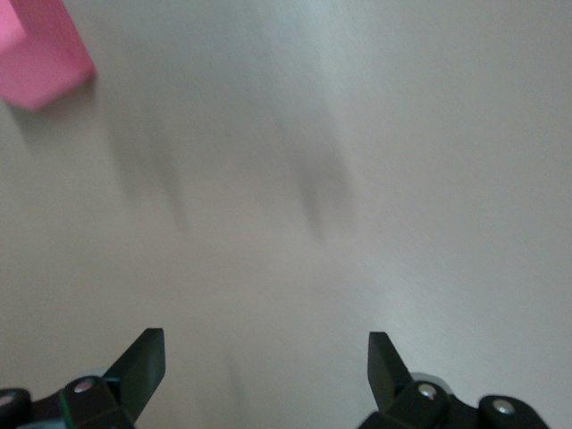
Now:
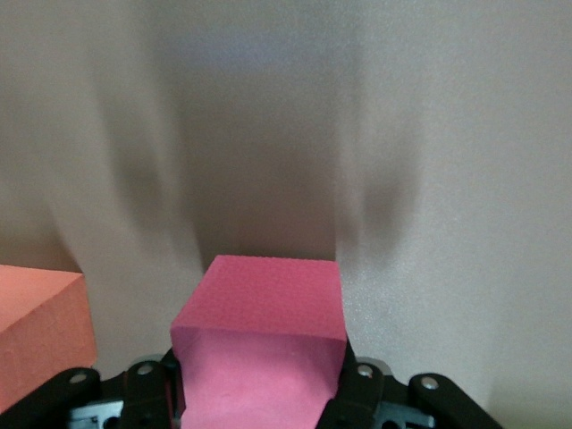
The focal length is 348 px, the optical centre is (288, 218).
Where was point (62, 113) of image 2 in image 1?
[199, 410]
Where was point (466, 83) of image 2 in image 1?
[434, 355]
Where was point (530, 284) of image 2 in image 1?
out of view
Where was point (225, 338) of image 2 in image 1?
out of view
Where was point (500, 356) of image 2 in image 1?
out of view
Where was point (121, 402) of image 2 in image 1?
on the gripper
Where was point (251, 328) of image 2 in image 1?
out of view
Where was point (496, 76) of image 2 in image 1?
[449, 348]
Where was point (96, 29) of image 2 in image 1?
[218, 363]
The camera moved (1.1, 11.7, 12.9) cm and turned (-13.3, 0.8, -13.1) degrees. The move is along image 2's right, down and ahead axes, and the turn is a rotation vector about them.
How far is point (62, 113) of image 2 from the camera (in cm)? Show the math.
Same point in image 1: (199, 410)
Lens distortion: small
Corrected for the turn = (199, 410) rotated by (13.3, -0.8, 13.1) degrees = (172, 294)
Shift in y = 294 - 113 = 181 px
Pixels from centre = 294 - 218 = 76 px
Depth = (focal length * move down - pixels from centre * move ahead) / shift = (348 * 11.7 - 76 * 12.9) / 181 = (4071.6 - 980.4) / 181 = 3091.2 / 181 = 17.1 cm
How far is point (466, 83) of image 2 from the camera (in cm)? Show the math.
Same point in image 1: (434, 355)
Lens distortion: small
Corrected for the turn = (434, 355) rotated by (13.3, -0.8, 13.1) degrees = (395, 294)
Shift in y = 294 - 83 = 211 px
Pixels from centre = 294 - 218 = 76 px
Depth = (focal length * move down - pixels from centre * move ahead) / shift = (348 * 11.7 - 76 * 12.9) / 211 = (4071.6 - 980.4) / 211 = 3091.2 / 211 = 14.7 cm
